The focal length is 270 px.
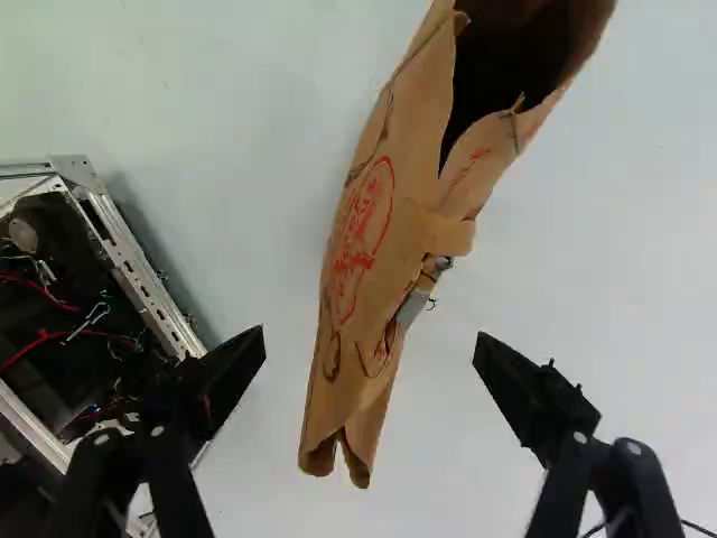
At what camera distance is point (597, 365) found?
0.576 metres

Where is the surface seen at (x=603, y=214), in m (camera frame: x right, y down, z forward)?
(0.413, -0.116, 0.465)

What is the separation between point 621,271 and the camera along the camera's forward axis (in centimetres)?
49.8

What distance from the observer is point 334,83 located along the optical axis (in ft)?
1.414

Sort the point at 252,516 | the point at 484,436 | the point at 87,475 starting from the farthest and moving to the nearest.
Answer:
1. the point at 252,516
2. the point at 484,436
3. the point at 87,475

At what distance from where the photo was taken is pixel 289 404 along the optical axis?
687mm

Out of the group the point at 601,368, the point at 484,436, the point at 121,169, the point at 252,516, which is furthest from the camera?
the point at 252,516

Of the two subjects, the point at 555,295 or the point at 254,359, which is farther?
the point at 555,295

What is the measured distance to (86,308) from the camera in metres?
0.456

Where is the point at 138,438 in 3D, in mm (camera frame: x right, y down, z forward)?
(-88, 61, 101)

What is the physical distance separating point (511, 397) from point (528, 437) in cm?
1.9

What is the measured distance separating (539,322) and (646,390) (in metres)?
0.326

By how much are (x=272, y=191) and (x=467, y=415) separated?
671mm

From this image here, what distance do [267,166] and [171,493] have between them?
502 mm

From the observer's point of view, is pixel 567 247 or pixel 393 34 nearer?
pixel 393 34

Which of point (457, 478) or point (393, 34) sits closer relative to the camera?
point (393, 34)

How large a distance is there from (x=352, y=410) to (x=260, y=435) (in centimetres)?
69.2

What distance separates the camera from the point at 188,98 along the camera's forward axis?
45.4cm

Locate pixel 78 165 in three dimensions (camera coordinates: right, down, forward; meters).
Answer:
(-0.463, -0.184, 0.416)

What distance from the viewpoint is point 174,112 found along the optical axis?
0.464 m

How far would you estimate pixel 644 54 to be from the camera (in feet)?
1.236

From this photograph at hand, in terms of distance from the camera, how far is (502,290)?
0.534 m

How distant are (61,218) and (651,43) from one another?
941mm
